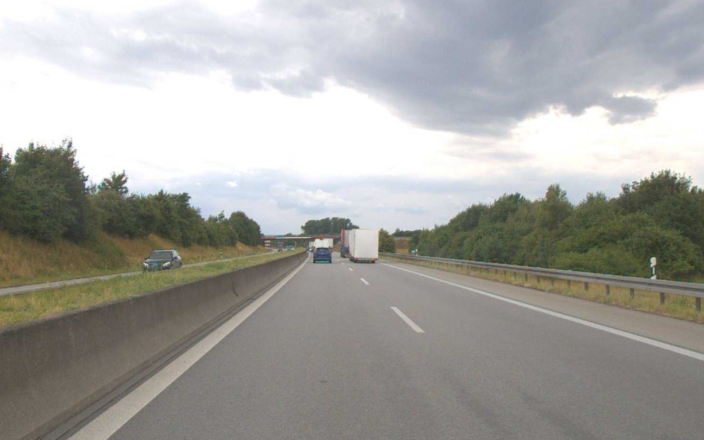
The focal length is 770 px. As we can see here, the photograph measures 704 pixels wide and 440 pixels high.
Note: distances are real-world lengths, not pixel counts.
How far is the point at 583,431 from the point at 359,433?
1876 millimetres

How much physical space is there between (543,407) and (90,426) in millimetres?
4100

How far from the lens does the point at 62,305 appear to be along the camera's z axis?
8415 millimetres

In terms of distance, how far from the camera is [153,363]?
31.7 ft

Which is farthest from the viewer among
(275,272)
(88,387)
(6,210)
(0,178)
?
(6,210)

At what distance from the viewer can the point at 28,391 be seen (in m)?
6.10

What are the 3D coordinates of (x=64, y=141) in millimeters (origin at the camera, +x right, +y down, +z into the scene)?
(-24743, -6491, 66143)

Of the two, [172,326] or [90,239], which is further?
[90,239]

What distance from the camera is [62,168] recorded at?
2480 inches

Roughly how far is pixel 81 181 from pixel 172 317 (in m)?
55.5

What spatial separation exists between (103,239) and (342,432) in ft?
242

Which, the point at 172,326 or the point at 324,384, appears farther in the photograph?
the point at 172,326

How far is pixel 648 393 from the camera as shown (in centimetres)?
804

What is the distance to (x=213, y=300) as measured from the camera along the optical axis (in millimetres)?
16083

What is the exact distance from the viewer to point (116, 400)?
7.37 m

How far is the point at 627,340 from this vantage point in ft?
41.4

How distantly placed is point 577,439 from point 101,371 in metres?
4.71

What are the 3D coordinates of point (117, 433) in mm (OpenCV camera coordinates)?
(-1894, 1644, 6142)

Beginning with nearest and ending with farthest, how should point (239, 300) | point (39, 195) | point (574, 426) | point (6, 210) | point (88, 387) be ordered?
1. point (574, 426)
2. point (88, 387)
3. point (239, 300)
4. point (6, 210)
5. point (39, 195)

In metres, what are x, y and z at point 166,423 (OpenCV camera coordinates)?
(-1.60, 1.66, 6.54)

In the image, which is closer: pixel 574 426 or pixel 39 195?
pixel 574 426

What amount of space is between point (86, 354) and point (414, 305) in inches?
524

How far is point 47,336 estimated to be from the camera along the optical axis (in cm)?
672
